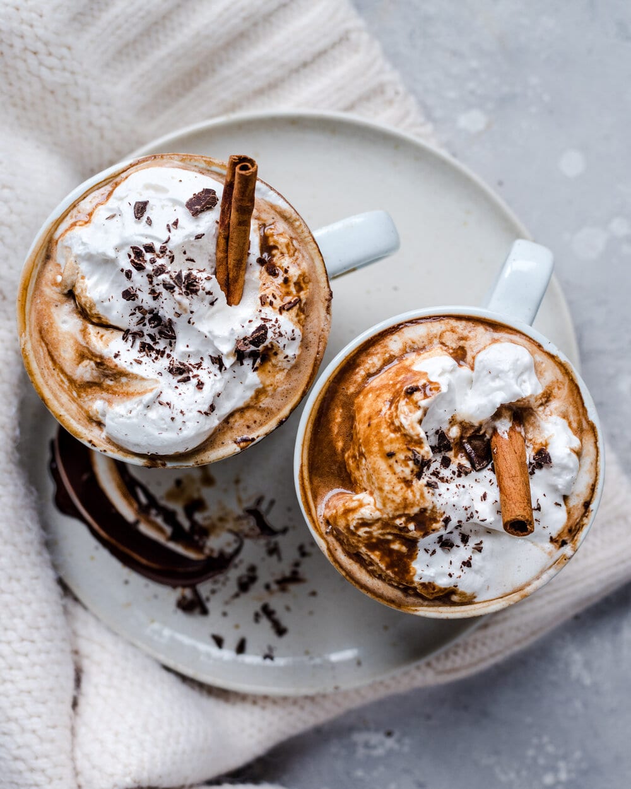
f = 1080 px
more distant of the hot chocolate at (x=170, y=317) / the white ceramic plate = white ceramic plate
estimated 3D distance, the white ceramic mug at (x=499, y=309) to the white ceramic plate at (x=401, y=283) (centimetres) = 6.8
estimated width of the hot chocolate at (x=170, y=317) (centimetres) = 9.6
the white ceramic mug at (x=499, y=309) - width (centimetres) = 9.3
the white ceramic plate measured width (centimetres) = 22.1
